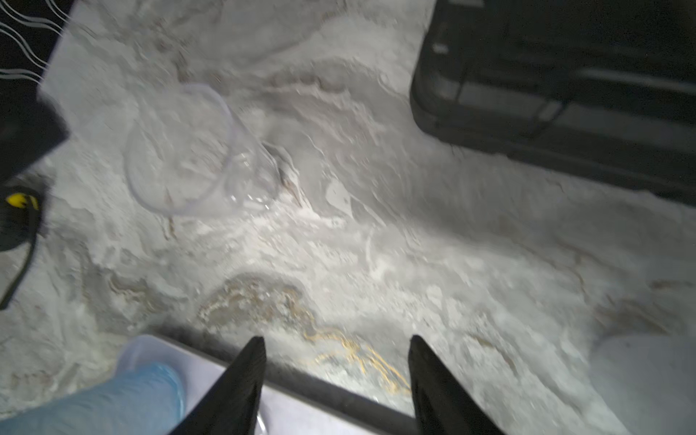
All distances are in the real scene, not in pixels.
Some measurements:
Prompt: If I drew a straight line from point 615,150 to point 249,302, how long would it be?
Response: About 277 mm.

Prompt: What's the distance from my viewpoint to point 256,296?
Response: It's roughly 221 mm from the lens.

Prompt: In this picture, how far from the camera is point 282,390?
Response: I'd say 199 mm.

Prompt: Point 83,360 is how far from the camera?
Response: Maybe 245 mm.

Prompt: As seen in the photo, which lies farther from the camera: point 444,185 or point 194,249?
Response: My answer is point 194,249.

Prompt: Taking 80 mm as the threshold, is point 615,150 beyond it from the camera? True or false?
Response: True.

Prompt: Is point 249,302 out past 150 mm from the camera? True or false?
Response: True.

